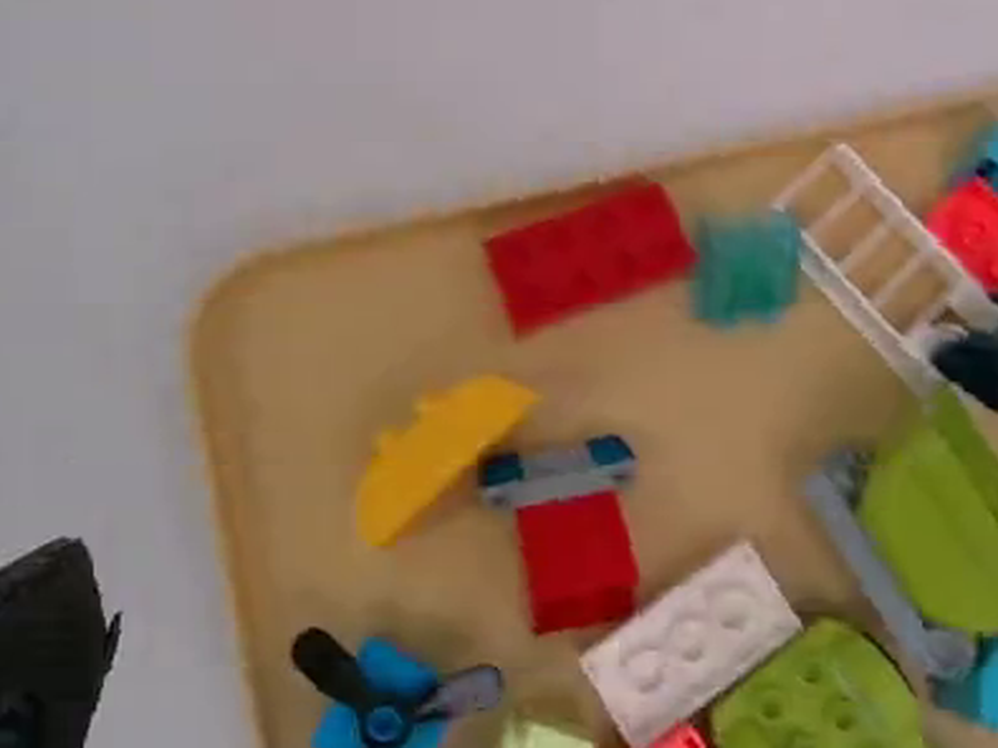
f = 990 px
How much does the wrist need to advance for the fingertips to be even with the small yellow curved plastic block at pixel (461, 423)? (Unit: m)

0.167

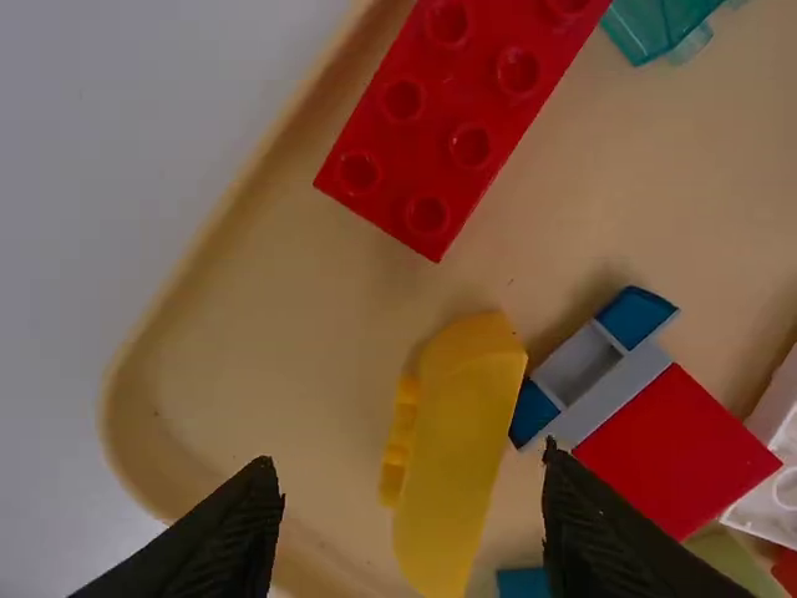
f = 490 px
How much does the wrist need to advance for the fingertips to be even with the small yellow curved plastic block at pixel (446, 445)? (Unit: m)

0.010

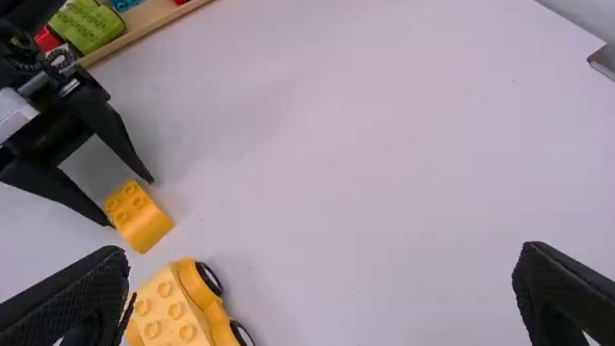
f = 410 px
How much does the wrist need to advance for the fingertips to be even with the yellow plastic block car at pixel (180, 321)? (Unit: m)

0.092

